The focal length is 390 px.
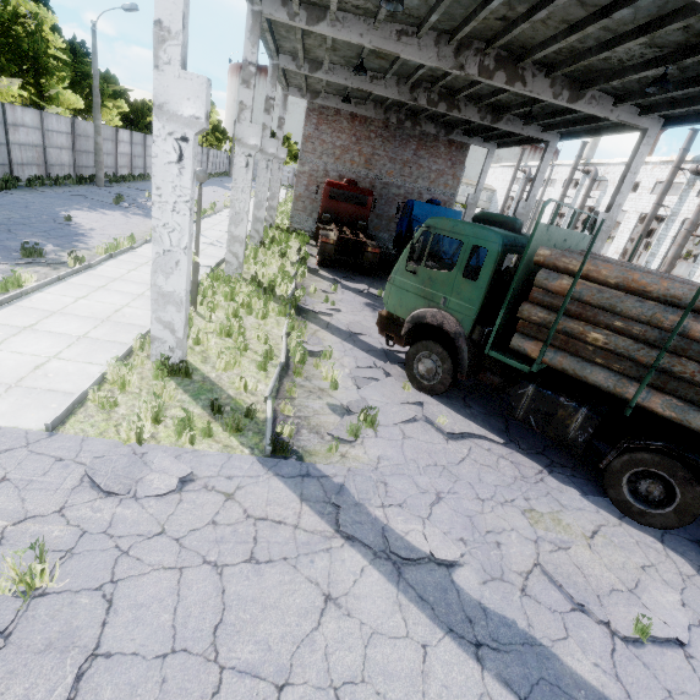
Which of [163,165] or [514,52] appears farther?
[514,52]

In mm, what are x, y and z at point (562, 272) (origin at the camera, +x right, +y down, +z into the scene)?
(3464, -1258, 6449)

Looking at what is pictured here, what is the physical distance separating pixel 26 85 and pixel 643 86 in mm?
33864

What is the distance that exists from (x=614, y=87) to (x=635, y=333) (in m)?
10.7

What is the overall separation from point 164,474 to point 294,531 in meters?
1.86

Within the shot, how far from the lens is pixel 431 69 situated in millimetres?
15500

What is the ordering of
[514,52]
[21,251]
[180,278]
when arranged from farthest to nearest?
[514,52], [21,251], [180,278]

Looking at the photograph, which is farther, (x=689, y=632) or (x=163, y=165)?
(x=163, y=165)

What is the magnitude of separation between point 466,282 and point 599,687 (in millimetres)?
6072

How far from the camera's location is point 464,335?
7.88 metres

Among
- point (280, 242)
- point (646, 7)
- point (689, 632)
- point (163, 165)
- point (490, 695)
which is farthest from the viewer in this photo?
point (280, 242)

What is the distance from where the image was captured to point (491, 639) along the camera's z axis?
13.3 ft

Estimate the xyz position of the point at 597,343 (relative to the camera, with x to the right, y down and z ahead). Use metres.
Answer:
(3.89, -0.10, 6.18)

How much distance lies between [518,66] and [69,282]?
14419mm

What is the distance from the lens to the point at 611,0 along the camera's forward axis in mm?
8366

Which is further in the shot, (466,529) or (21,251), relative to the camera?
(21,251)

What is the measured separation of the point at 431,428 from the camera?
7.59m

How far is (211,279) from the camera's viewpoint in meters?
12.9

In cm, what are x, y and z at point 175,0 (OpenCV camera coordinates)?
(-241, -482, 551)

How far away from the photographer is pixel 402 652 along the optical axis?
147 inches

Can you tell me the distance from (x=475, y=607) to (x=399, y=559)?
95cm

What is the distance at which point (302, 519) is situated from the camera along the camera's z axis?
4927 mm

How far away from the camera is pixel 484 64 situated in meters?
12.1
